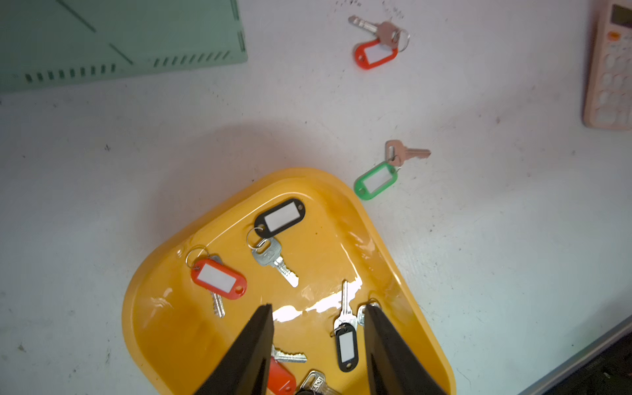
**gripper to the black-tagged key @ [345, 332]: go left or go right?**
To center on the black-tagged key @ [345, 332], the arm must translate right.

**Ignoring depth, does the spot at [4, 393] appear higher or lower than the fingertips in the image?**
The spot at [4, 393] is lower in the image.

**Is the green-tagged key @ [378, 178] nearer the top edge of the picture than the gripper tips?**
Yes.

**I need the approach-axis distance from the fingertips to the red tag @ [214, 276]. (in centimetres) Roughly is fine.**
The gripper's remaining advance to be level with the red tag @ [214, 276] is 8 centimetres.

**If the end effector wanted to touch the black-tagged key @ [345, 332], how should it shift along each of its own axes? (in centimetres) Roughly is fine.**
Measured from the fingertips in the tool frame, the black-tagged key @ [345, 332] lies 3 centimetres to the right, 12 centimetres down and 7 centimetres forward.

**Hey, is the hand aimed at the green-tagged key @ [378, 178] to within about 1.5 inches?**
no

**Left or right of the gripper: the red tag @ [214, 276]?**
In this image, the red tag @ [214, 276] sits on the gripper's left.

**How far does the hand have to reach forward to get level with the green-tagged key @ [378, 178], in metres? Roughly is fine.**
Along where the gripper points, the separation between its tips and the green-tagged key @ [378, 178] is 0.14 metres.

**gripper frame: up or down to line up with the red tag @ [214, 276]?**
For pointing at the red tag @ [214, 276], the required vertical shift in gripper coordinates is down.

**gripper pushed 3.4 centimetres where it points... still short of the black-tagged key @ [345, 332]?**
yes

